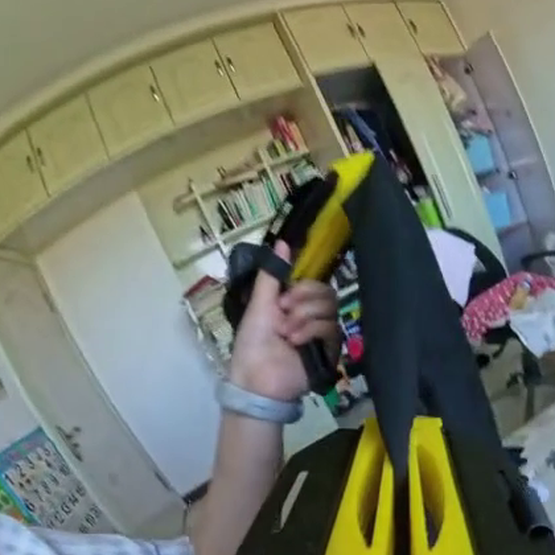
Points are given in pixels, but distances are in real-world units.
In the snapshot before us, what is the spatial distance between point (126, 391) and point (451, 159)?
109.76 inches

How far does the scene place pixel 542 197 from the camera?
2.357m

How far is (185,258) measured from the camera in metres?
2.744

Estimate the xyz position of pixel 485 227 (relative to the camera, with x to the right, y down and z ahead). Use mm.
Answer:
(1393, -436, 2393)

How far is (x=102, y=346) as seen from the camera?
2645 millimetres

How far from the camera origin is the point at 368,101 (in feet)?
9.065

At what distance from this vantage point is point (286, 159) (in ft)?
9.060

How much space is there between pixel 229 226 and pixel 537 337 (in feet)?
6.904

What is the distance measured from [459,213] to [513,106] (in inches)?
38.30

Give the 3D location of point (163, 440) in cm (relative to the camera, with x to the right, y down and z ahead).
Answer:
(-91.0, 111.7, 260.3)

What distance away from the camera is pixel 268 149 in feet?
9.248

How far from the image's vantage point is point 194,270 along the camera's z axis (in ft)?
9.028

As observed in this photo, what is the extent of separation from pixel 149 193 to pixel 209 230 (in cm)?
54.3

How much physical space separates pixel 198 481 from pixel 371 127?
2873 millimetres

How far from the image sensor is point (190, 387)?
2648mm

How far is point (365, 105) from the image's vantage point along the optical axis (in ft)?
9.028

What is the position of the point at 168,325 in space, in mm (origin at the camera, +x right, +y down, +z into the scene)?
(-779, 297, 2687)

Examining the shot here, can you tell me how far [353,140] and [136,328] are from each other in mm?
1901
